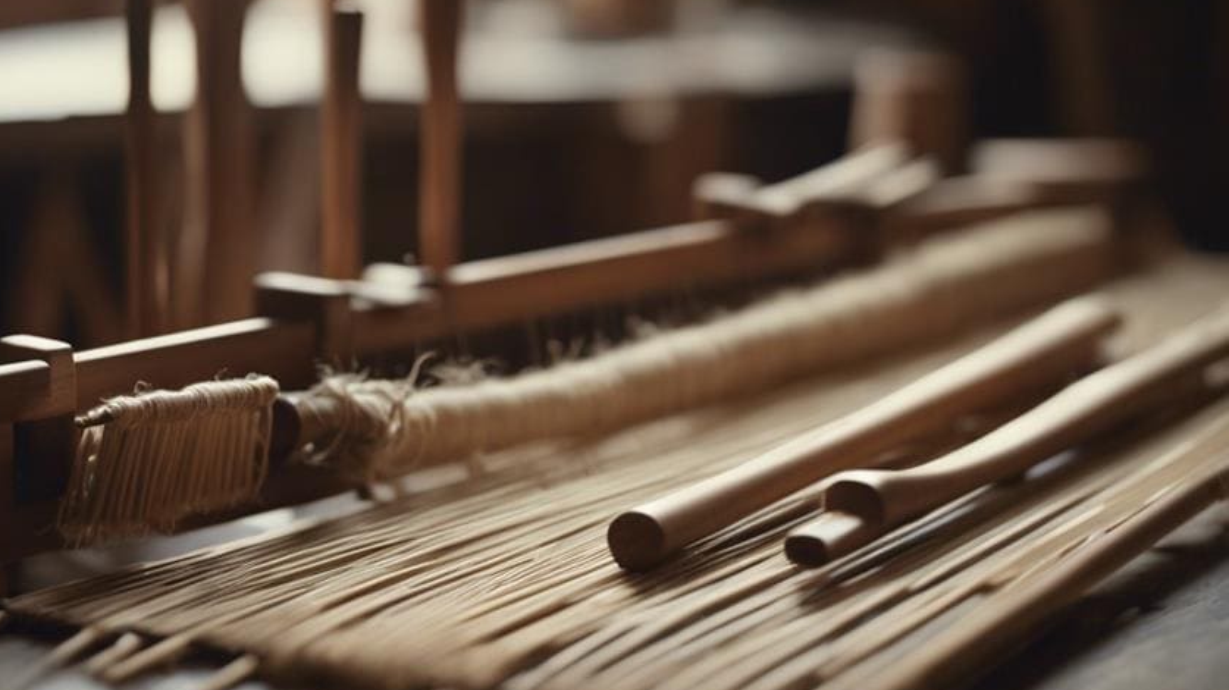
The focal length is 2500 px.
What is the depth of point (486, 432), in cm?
114.8
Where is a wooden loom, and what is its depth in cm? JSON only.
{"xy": [341, 326], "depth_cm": 111.4}
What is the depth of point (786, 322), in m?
1.33
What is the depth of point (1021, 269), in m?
1.54
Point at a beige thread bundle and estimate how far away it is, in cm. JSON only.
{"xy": [568, 395], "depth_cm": 118.8}
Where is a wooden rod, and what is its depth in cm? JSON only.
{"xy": [867, 430], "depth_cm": 109.0}
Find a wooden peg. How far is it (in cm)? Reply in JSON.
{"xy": [439, 112], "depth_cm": 121.4}
